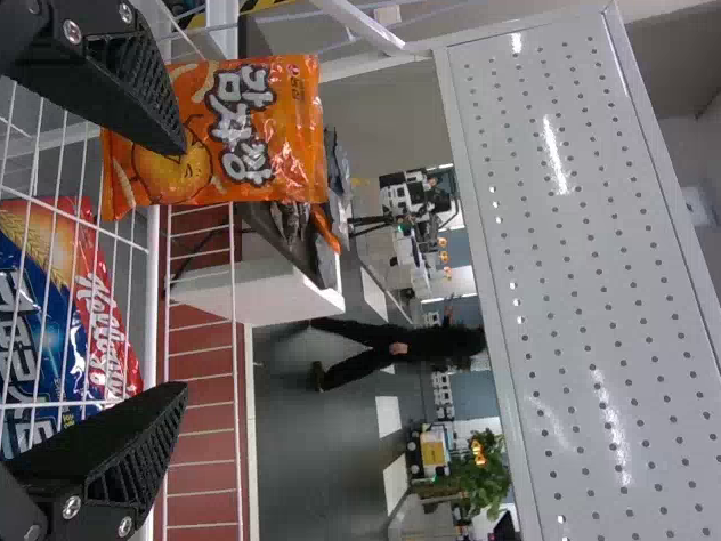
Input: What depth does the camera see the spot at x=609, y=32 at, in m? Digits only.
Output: 0.452
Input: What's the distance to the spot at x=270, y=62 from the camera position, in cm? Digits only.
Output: 46.1
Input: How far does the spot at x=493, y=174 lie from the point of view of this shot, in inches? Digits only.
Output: 17.1
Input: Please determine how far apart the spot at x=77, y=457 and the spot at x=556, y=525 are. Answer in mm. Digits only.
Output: 361
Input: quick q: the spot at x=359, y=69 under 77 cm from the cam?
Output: yes
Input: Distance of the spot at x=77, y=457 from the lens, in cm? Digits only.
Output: 11.0
